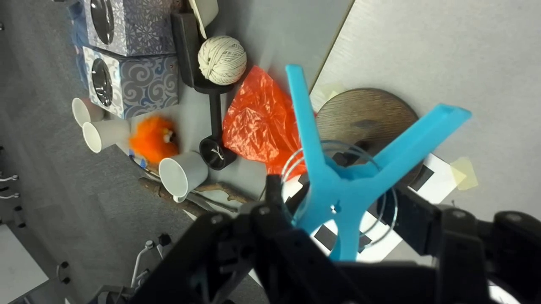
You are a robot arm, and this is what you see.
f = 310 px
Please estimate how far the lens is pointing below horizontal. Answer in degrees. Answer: 51°
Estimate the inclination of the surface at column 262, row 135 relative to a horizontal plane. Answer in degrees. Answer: 8°
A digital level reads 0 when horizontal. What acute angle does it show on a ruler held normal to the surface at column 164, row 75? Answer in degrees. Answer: 3°
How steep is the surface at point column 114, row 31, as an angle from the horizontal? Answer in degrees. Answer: 0°
